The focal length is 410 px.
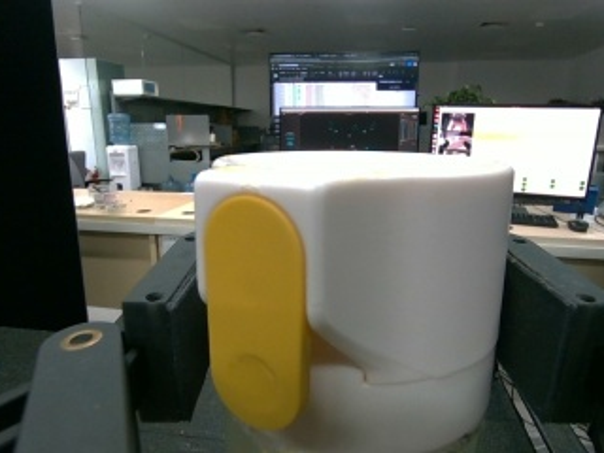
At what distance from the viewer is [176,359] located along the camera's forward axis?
75 millimetres

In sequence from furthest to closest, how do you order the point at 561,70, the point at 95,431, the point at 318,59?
the point at 561,70 → the point at 318,59 → the point at 95,431

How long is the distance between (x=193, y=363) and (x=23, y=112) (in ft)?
4.619

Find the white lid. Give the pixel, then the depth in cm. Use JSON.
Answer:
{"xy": [385, 284], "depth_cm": 6.3}

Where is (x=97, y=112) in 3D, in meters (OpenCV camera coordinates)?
(-2.255, -1.261, 4.572)

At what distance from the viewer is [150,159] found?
4.588 m

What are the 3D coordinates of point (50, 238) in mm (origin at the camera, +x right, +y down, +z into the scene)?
(-774, 38, 1278)

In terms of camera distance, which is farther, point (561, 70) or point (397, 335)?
point (561, 70)

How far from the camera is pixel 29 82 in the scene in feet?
3.937

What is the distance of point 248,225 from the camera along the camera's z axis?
0.062m

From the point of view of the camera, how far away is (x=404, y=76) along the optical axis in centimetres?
433.5

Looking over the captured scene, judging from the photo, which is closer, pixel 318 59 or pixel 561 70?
pixel 318 59

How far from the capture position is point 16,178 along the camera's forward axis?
1.197 metres

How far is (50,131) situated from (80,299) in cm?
53.7

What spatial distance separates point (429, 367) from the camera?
6.8cm

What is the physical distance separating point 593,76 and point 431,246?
6.745 metres

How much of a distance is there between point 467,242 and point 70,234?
1.467 m

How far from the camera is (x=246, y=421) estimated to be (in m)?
0.069
